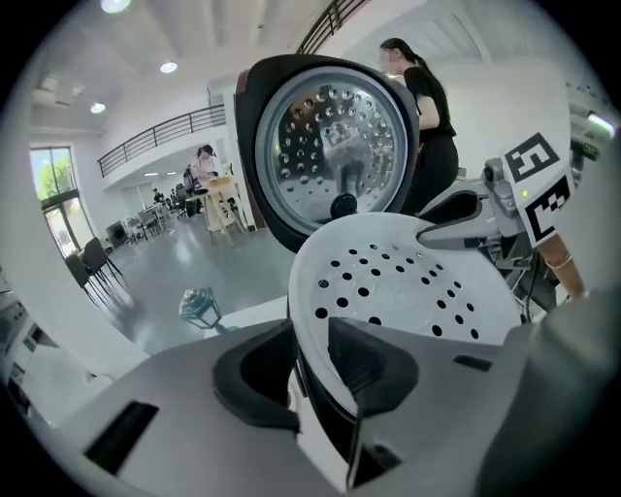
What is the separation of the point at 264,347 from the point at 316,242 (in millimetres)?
103

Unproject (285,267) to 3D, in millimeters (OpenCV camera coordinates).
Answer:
(-265, 210, 1526)

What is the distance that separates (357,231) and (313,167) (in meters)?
0.10

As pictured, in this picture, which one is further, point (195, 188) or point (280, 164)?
point (195, 188)

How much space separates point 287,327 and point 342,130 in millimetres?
214

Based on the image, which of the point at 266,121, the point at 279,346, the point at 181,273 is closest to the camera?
the point at 279,346

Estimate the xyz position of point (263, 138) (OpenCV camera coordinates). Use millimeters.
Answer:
(-48, -111, 125)

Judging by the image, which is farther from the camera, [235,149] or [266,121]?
[235,149]

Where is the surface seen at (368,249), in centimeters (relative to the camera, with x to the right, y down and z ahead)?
(6.8, 0.3, 16.6)

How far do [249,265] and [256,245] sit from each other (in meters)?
0.37

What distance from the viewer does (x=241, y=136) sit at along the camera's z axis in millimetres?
112

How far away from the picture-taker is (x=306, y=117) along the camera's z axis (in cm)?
13.0

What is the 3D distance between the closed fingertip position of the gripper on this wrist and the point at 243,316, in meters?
0.37

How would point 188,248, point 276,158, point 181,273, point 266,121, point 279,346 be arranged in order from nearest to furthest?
point 279,346, point 266,121, point 276,158, point 181,273, point 188,248

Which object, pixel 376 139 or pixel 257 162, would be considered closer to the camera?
pixel 257 162

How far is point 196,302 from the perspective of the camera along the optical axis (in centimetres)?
21.1

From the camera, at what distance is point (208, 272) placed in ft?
5.13

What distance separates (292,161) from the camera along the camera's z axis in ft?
0.51

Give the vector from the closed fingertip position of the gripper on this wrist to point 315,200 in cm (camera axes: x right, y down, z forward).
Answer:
(-0.1, -11.8, 8.6)

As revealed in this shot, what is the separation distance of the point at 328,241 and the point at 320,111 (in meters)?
0.15

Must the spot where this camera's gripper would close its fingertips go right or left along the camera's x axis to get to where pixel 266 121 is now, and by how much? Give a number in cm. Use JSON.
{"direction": "left", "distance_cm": 5.2}

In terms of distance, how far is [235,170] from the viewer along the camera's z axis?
1708 millimetres

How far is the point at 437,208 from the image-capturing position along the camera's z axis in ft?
0.53

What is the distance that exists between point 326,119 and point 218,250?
219.4 cm

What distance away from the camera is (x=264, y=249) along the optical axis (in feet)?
5.88

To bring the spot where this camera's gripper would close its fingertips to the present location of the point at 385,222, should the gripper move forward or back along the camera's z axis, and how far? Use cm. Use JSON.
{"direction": "forward", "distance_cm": 6.3}

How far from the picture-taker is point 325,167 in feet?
0.57
